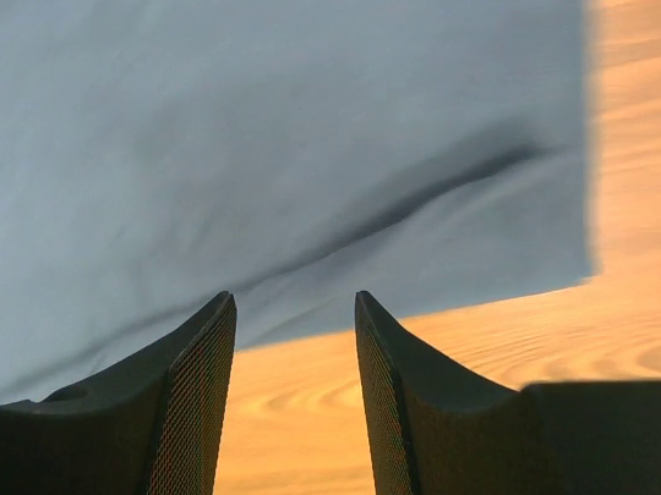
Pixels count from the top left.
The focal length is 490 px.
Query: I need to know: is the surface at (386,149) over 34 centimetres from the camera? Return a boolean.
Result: False
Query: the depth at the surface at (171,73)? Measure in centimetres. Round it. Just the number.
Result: 20
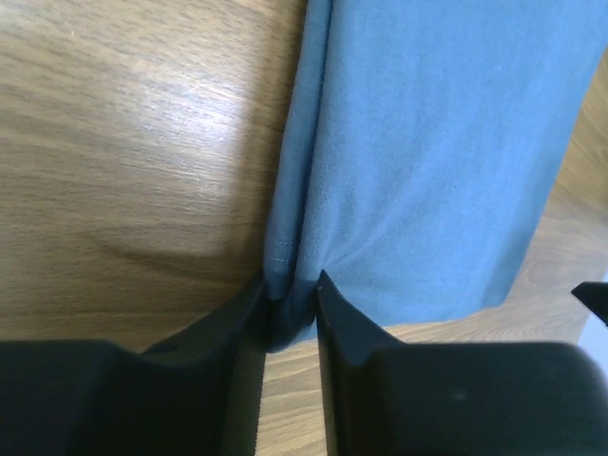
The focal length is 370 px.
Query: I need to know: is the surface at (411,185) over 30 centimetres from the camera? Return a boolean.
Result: False
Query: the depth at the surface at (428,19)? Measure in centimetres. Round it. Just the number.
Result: 14
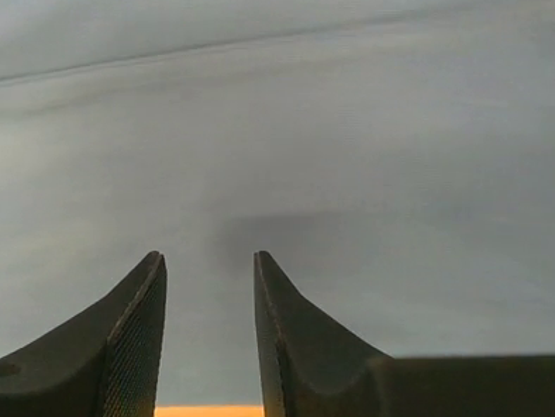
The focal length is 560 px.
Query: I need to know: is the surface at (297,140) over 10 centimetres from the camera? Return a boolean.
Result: True
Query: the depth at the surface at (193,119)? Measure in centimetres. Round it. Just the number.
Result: 18
